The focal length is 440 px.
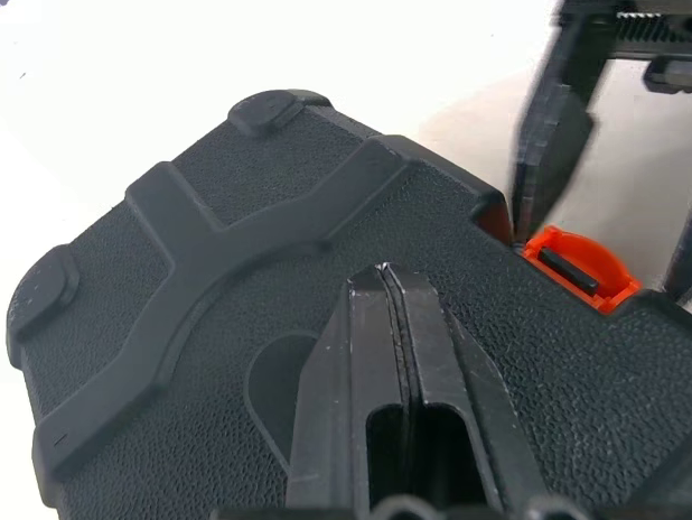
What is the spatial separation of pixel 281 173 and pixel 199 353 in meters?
0.061

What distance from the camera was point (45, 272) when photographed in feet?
0.499

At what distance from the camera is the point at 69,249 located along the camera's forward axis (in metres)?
0.159

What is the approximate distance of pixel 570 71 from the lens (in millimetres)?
126

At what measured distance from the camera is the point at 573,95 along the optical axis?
12.7 centimetres

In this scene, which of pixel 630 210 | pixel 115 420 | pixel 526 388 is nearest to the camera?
pixel 526 388

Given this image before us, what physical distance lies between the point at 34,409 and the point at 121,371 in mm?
37

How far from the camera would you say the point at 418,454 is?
6.1 cm

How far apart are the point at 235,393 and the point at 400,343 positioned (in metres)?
0.051

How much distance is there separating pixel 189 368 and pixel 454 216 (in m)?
0.075

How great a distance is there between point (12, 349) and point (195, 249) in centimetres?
7.3

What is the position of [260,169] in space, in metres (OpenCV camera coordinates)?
(-0.028, -0.029, 0.145)

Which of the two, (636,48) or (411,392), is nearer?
(411,392)

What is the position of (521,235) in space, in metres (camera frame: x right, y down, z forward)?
(0.054, -0.008, 0.137)

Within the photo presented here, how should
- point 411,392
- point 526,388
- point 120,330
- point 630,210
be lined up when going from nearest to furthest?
point 411,392, point 526,388, point 120,330, point 630,210

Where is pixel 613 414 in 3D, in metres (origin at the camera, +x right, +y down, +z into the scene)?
(0.049, 0.028, 0.081)

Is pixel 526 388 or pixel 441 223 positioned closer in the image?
pixel 526 388

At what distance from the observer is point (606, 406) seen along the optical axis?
0.267 ft

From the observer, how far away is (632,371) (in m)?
0.083

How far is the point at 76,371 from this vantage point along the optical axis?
4.99 inches

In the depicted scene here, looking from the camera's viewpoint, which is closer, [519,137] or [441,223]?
[441,223]

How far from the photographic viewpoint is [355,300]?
0.075 m

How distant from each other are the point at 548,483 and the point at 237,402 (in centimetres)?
6.4
